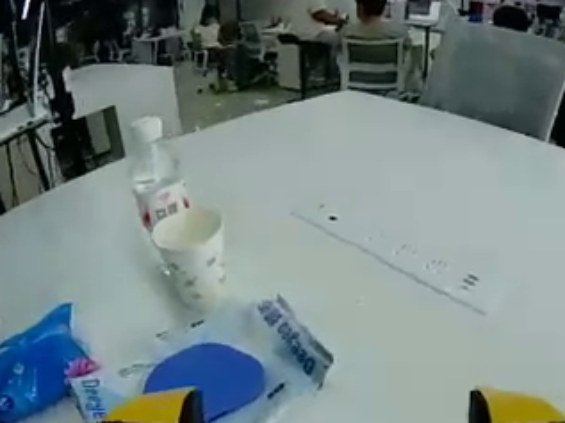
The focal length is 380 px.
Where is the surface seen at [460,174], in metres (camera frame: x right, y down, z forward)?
(0.305, -0.067, 0.600)

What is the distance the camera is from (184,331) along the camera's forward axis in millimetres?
332

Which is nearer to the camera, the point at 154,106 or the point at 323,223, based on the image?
the point at 323,223

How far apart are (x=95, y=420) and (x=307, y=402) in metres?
0.175

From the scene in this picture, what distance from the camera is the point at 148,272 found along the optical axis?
441mm

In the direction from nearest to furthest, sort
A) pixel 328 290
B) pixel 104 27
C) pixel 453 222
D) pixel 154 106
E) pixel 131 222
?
pixel 328 290 < pixel 453 222 < pixel 131 222 < pixel 154 106 < pixel 104 27

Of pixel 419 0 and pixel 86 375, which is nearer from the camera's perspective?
pixel 86 375

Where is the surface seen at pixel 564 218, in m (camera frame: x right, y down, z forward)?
(0.424, 0.006, 0.458)

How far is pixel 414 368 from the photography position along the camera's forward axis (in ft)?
0.953

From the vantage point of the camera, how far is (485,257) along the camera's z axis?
40.4cm

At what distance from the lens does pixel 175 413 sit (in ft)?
0.296

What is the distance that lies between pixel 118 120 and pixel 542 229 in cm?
220.8

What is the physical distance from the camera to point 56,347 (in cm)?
29.6

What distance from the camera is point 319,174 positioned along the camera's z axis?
62.7 centimetres

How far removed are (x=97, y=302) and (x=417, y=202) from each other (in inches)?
17.81

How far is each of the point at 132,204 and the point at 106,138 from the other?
68.26 inches

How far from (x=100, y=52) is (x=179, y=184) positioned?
18.811 feet

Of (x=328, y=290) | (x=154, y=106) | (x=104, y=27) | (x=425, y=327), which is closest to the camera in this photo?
(x=425, y=327)

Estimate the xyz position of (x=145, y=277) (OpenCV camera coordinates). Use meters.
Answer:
(-0.167, 0.077, 0.432)

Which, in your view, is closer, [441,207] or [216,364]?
[216,364]

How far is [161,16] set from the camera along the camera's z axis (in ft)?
17.352

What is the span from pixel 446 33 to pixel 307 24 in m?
2.770

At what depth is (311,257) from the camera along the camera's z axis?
43.8 cm
